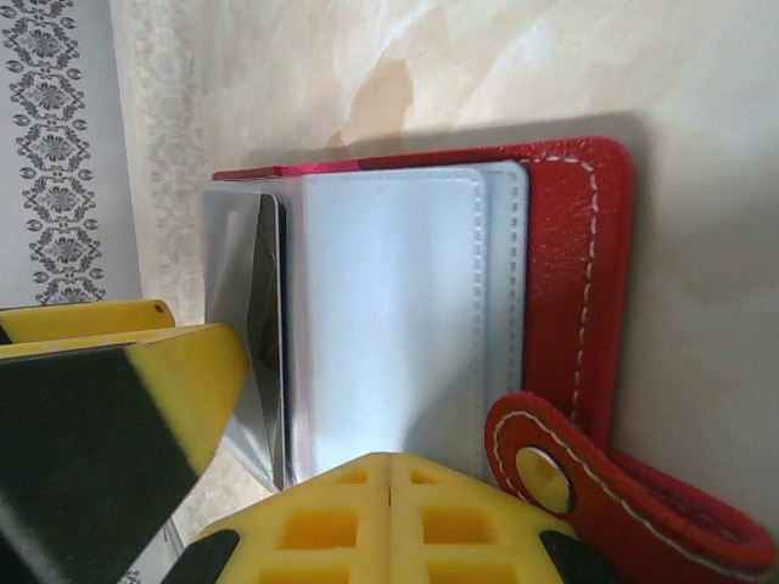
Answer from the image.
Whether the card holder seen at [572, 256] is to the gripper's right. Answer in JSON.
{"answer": true}

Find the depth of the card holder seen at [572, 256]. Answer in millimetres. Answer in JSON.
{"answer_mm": 65}

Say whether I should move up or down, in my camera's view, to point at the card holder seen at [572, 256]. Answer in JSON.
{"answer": "up"}

